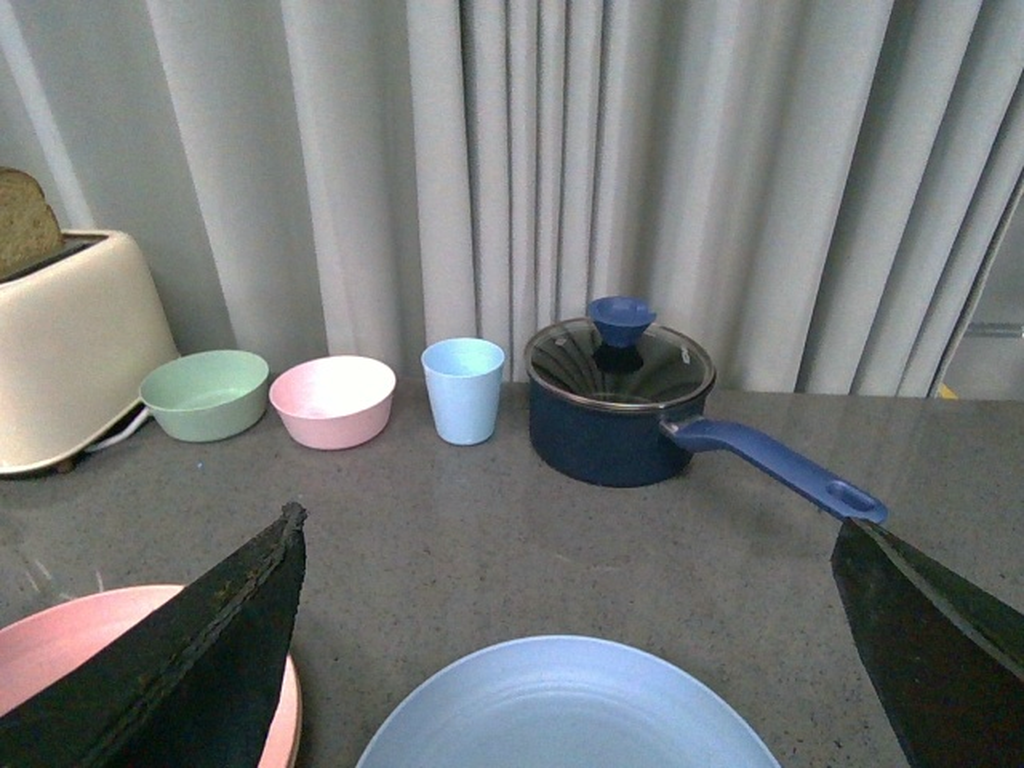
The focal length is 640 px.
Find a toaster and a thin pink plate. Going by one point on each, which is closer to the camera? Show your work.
Toaster: at (84, 320), depth ≈ 56.7 cm
Thin pink plate: at (48, 644), depth ≈ 37.6 cm
Depths: 37.6 < 56.7
Answer: thin pink plate
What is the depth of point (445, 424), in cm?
60.0
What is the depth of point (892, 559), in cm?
8.6
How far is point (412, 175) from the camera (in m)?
0.615
